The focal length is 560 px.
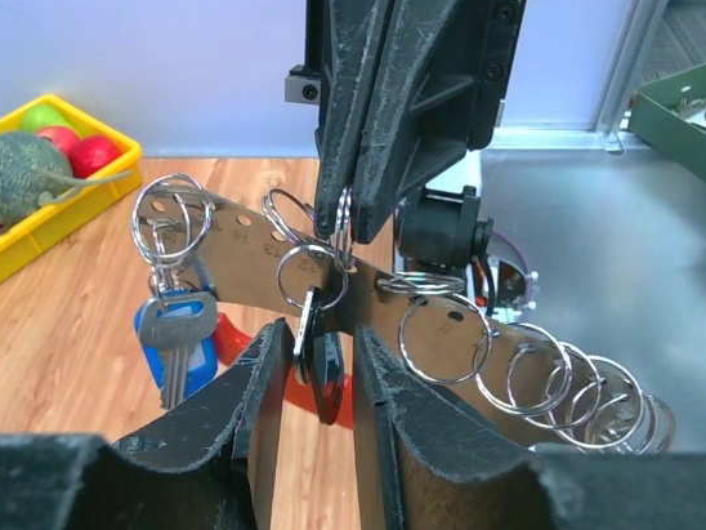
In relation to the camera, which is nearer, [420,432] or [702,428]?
[420,432]

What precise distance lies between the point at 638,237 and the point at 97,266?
2.184ft

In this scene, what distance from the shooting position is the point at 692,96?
821 millimetres

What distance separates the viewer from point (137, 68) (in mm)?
793

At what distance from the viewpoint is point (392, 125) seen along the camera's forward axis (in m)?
0.14

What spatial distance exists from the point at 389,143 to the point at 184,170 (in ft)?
2.38

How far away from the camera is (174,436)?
2.93 inches

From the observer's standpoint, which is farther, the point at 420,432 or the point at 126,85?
the point at 126,85

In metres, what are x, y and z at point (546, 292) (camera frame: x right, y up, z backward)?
(0.216, -0.030, -0.635)

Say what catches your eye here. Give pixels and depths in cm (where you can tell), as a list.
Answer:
- blue-headed key (175, 350)
- black-headed key (324, 375): 14.3 cm
- strap (436, 337)

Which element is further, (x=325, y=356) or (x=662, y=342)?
(x=662, y=342)

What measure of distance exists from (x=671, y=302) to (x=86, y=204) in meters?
0.71

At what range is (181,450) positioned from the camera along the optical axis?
68 millimetres

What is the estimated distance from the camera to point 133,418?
0.55 metres

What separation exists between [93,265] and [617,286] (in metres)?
0.63

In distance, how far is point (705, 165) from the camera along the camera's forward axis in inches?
28.69

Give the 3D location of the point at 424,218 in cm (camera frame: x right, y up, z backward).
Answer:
(6.7, 4.4, -53.2)

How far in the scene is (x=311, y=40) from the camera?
0.657 ft
